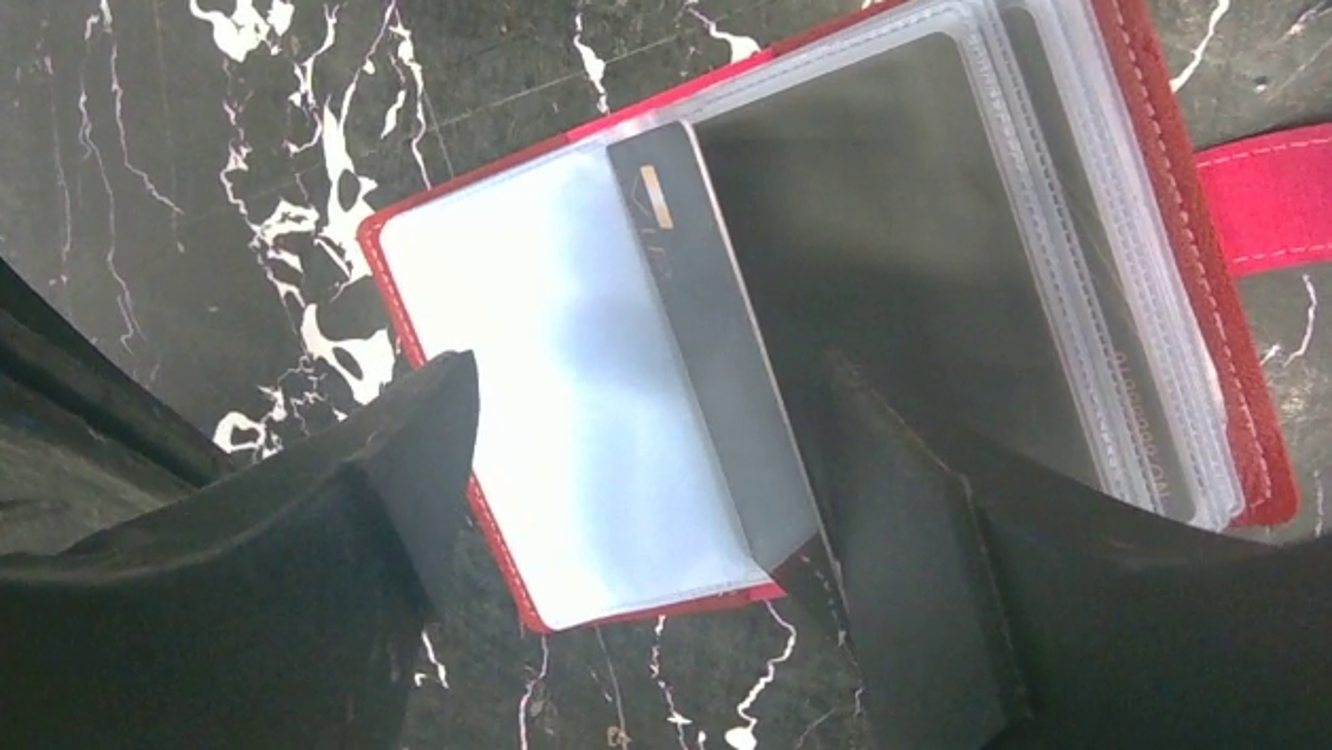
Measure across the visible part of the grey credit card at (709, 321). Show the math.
Real size ≈ 8.6 cm
Edge pixels: (646, 131), (787, 553)
Size in the image = √((787 - 646)² + (553 - 131)²) = 445 px
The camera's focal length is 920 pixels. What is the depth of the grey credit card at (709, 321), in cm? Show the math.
Distance from the camera = focal length × real size / size in the image = 920 × 8.6 / 445 = 17.8 cm
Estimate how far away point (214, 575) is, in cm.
6.1
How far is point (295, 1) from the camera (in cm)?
20.3
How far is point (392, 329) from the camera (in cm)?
21.4
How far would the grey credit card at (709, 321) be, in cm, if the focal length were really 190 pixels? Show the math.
Distance from the camera = focal length × real size / size in the image = 190 × 8.6 / 445 = 3.7 cm
